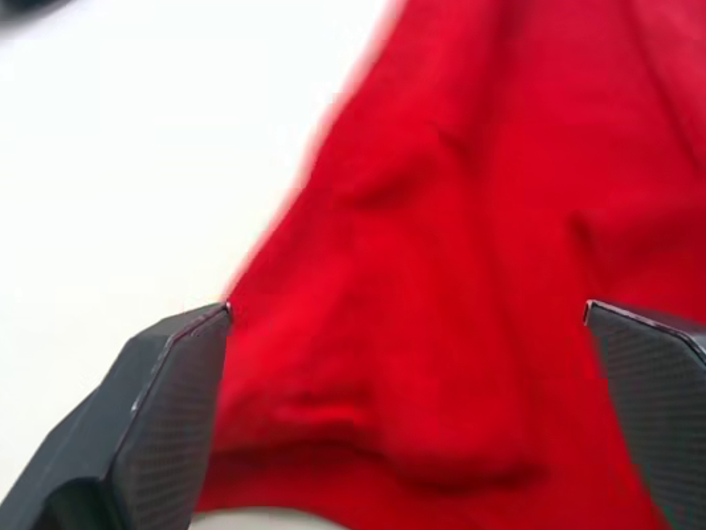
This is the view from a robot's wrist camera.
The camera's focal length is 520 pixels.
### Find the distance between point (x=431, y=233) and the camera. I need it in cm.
18.3 centimetres.

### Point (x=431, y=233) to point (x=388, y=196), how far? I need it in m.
0.024 metres.

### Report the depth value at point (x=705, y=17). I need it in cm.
23.4 centimetres.

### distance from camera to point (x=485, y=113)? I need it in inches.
8.4 inches.

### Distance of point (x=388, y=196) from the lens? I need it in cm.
19.5 centimetres.

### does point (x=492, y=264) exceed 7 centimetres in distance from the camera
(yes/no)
Yes.

